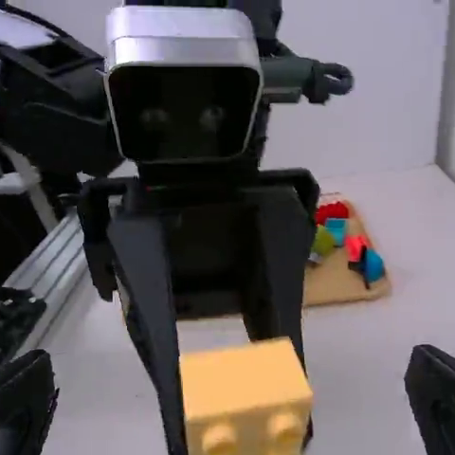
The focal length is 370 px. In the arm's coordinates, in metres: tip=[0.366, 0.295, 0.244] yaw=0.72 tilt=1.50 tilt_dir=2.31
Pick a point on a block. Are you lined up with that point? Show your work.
Block: pixel (246, 389)
Spot straight below the gripper: (233, 370)
Error right in the picture ≈ 0.002 m
Error up in the picture ≈ -0.005 m
Picture right, in the arm's axes = (cos(yaw), sin(yaw)) = (cos(0.72), sin(0.72)) = (0.752, 0.659)
Picture up, in the arm's axes = (-sin(yaw), cos(yaw)) = (-0.659, 0.752)
Move = error right × picture right + error up × picture up = 0.002 × (0.752, 0.659) + (-0.005) × (-0.659, 0.752) = (0.005, -0.002) m
Goal = tip + move = (0.366, 0.295) + (0.005, -0.002) = (0.371, 0.293) m
Length of the move = √(0.005² + (-0.002)²) = 0.005 m
Lined up (within 0.02 m)? 0.005 < 0.02, so yes
